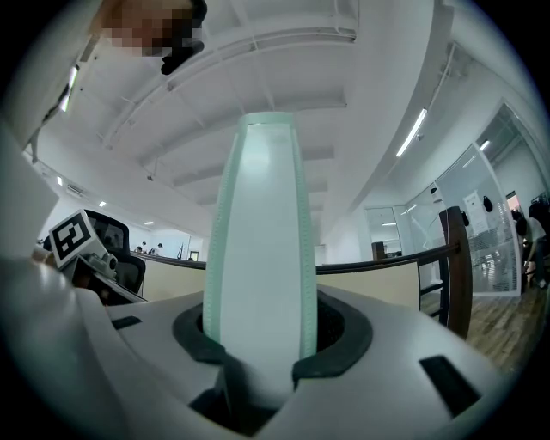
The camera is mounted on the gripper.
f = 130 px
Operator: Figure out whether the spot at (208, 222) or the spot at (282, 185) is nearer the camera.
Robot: the spot at (282, 185)
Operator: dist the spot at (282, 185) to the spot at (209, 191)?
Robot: 16.7 ft
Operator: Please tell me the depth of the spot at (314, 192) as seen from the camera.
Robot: 14.0 ft
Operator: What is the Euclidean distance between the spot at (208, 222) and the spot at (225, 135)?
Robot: 14.6 ft
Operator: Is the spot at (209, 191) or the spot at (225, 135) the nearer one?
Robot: the spot at (225, 135)
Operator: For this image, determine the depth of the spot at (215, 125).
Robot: 7.4 ft
